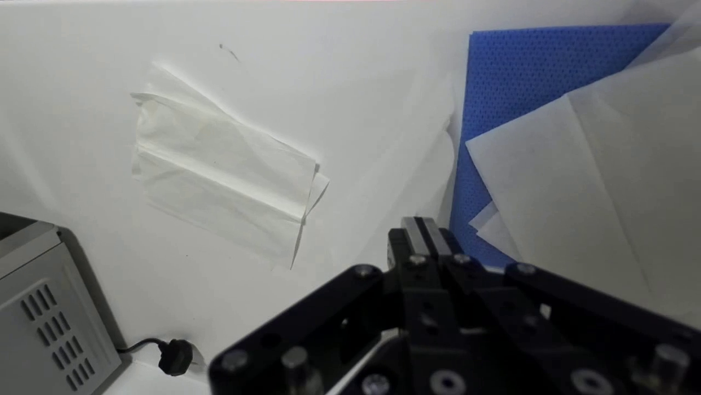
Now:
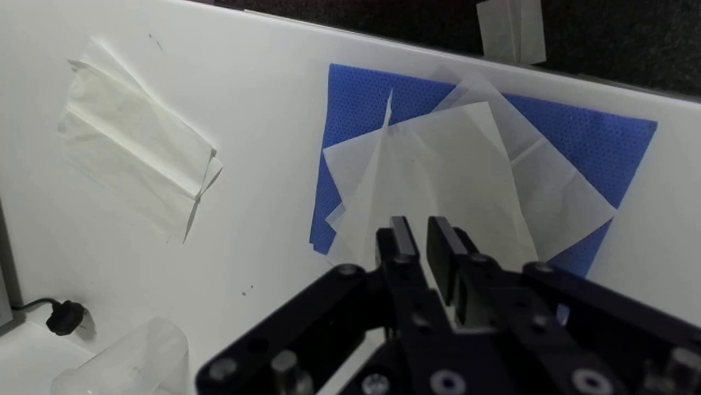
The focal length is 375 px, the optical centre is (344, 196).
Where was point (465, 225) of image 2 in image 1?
[678, 205]
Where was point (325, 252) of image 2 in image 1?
hidden
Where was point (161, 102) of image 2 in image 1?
[246, 121]
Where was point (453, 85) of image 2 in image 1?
[666, 25]
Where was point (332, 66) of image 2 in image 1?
[475, 34]
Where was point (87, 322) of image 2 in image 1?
[197, 357]
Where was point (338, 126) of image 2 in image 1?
[484, 109]
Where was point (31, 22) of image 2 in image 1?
[82, 59]
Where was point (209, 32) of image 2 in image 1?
[296, 26]
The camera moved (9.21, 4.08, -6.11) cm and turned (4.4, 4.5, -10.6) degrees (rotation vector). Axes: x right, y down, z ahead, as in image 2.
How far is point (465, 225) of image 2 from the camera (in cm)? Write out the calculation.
Same point in image 1: (678, 205)
Lens distortion: small
Corrected for the turn = (678, 205) rotated by (-4.4, -4.5, 10.6) degrees = (622, 288)
Disparity in x = 622 - 465 = 157 px
Pixels from centre = 622 - 344 = 278 px
Depth = (focal length * move right - pixels from centre * move ahead) / disparity = (375 * 9.21 - 278 * (-6.11)) / 157 = (3453.75 - (-1698.58)) / 157 = 5152.33 / 157 = 32.8 cm
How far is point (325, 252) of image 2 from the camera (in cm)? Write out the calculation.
Same point in image 1: hidden, so can't triangulate
Depth by eye ~ 39.9 cm
